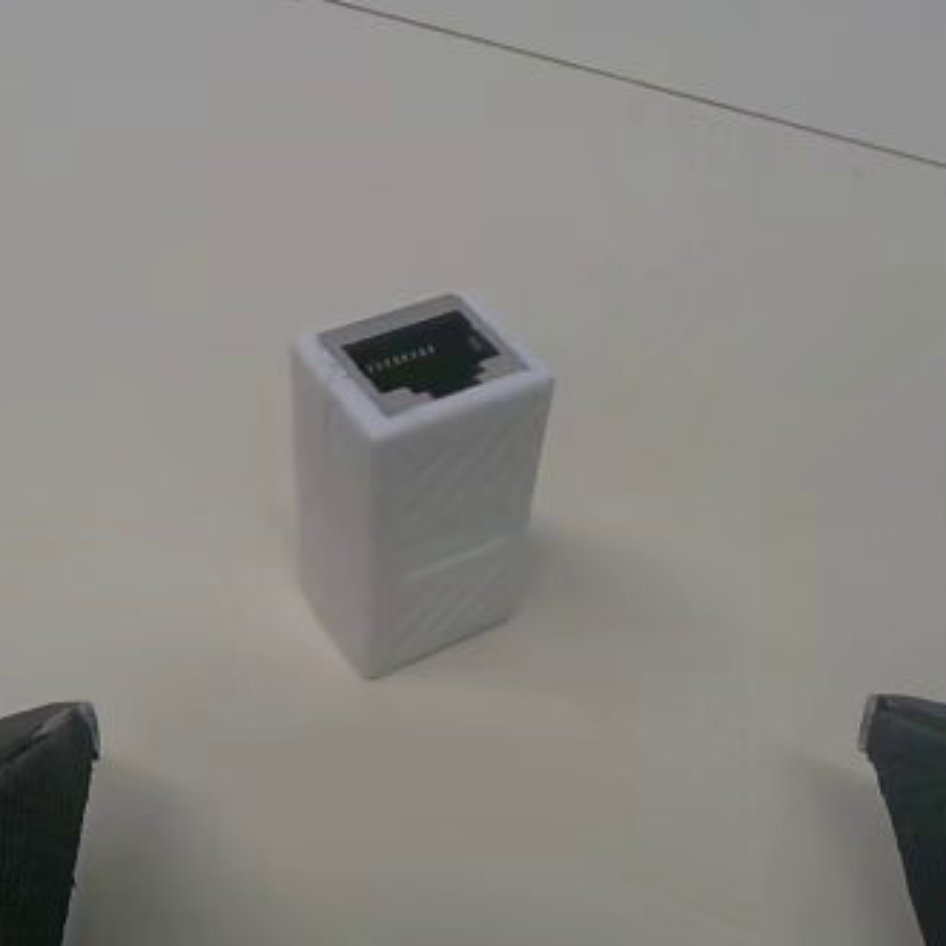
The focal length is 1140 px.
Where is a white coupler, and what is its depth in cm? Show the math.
Pixel: (422, 477)
Opposite edges: (297, 493), (534, 478)
Span in pixels = √((534 - 297)² + (493 - 478)²) = 237 px
Actual span ≈ 2.3 cm
Distance = focal length · actual span / span in pixels = 1140 · 2.3 / 237 = 11.1 cm
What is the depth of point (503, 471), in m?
0.105
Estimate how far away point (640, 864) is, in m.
0.106
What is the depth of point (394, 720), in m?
0.117
